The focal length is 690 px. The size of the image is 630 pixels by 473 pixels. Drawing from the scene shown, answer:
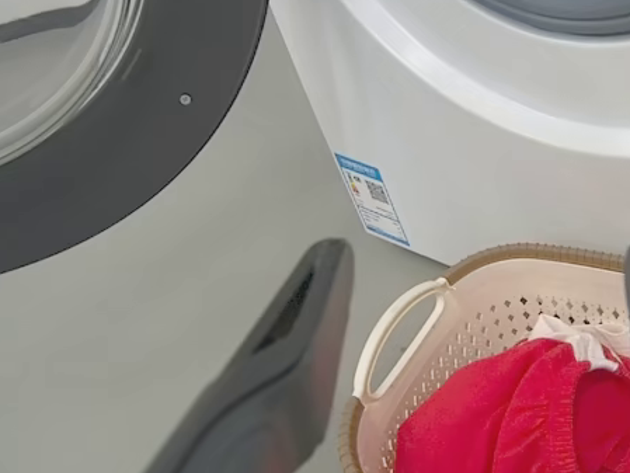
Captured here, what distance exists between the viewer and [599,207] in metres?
0.441

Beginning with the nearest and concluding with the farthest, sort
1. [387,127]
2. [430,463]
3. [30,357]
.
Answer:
[430,463], [387,127], [30,357]

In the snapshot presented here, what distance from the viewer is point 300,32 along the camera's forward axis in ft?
1.837

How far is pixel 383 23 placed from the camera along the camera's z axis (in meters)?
0.496

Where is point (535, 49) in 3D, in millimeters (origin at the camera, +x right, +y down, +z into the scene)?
(138, -118, 413)

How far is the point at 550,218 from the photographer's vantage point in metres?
0.486

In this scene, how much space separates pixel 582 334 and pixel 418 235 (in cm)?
22.3

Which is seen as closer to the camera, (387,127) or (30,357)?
(387,127)

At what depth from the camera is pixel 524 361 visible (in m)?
0.396

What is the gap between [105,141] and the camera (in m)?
0.467

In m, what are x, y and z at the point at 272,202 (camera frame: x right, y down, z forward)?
(-0.045, -0.040, 0.817)

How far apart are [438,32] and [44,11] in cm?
24.8

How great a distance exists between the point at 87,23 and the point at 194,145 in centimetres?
10.2

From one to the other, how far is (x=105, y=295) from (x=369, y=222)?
29.3cm

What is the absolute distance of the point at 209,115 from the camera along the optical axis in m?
0.493

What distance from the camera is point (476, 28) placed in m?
0.441

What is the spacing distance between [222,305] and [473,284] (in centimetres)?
31.6

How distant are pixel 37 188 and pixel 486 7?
11.89 inches

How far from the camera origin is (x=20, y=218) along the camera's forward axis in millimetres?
469

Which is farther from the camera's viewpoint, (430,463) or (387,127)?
(387,127)

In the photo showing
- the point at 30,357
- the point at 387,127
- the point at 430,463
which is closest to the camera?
the point at 430,463

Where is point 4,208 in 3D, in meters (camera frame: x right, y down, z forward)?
(-0.183, -0.019, 0.463)
